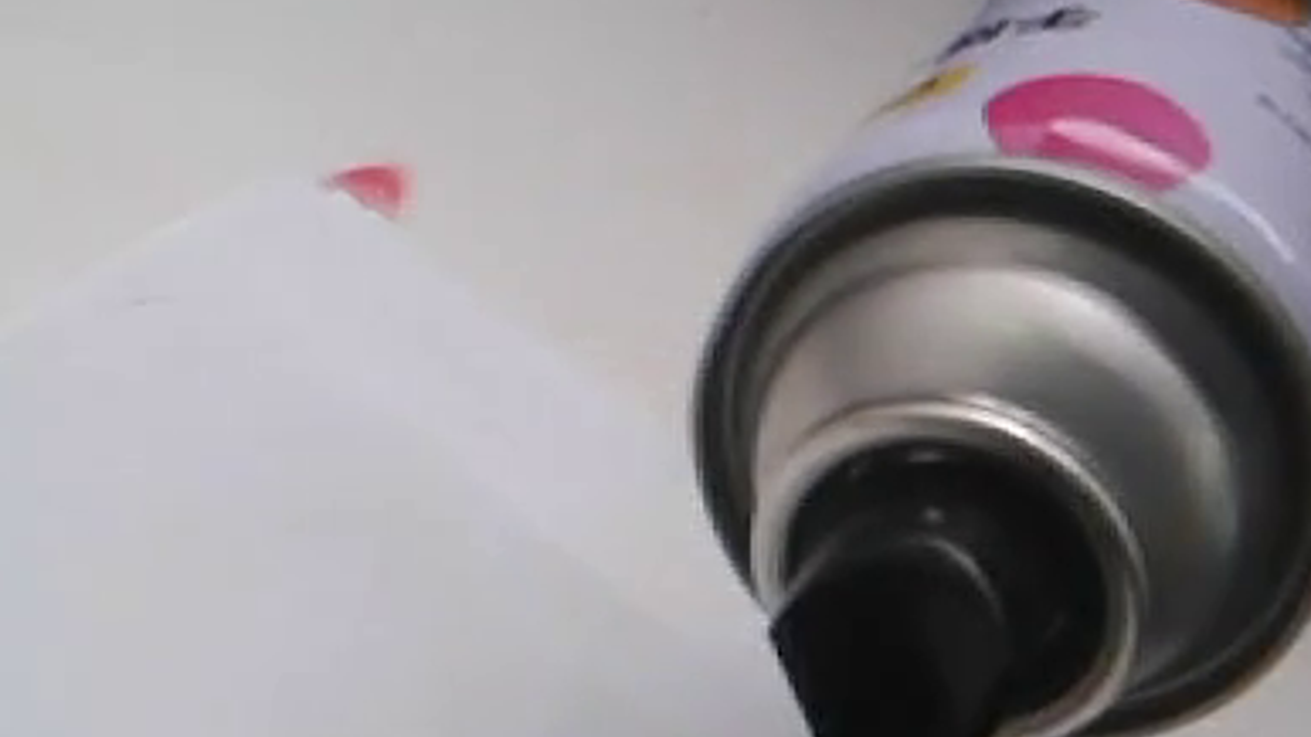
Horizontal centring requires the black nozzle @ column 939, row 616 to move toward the left.
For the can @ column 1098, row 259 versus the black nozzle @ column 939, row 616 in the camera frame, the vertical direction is up.
